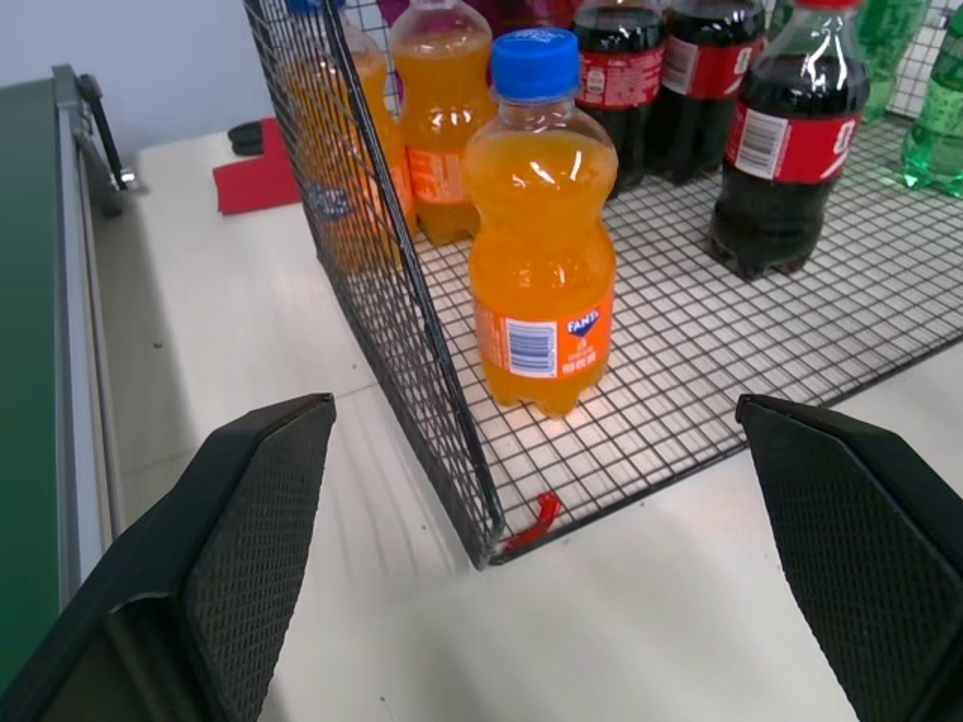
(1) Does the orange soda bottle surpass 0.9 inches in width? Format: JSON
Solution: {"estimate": true}
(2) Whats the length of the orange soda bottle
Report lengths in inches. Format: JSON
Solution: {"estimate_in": 6.1}
